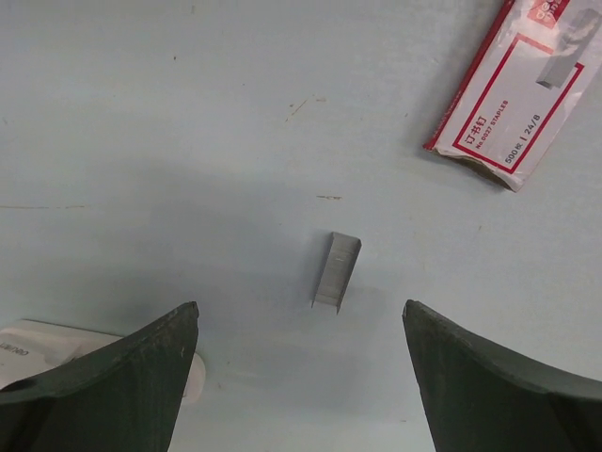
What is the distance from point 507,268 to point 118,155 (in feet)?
0.599

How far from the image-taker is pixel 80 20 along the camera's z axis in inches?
5.64

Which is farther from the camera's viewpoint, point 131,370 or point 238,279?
point 238,279

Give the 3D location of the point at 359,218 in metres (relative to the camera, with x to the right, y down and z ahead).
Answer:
(0.025, -0.004, 0.164)

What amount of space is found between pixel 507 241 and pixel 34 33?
21.7cm

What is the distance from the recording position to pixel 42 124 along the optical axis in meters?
0.160

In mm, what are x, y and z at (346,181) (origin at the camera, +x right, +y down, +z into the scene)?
(18, -21, 159)

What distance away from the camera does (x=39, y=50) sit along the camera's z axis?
5.85 inches

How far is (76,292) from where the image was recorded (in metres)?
0.190

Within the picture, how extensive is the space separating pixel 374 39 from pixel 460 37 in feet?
0.104

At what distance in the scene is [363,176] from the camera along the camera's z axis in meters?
0.157

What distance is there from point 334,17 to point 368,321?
0.135 meters

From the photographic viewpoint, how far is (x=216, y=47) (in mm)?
143

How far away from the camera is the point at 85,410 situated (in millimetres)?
74

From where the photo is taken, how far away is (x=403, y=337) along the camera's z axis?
185 mm

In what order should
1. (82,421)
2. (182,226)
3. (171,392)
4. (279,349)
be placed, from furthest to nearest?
1. (279,349)
2. (182,226)
3. (171,392)
4. (82,421)

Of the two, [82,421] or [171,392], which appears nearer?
[82,421]

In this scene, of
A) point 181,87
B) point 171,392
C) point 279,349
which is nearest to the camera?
point 171,392

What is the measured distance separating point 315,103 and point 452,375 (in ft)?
0.357

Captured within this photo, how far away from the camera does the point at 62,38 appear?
5.76 inches

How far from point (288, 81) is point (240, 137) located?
3.0 centimetres

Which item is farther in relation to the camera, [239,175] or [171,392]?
[239,175]

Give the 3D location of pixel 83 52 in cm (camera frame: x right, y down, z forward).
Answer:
(-9.0, -7.2, 14.8)
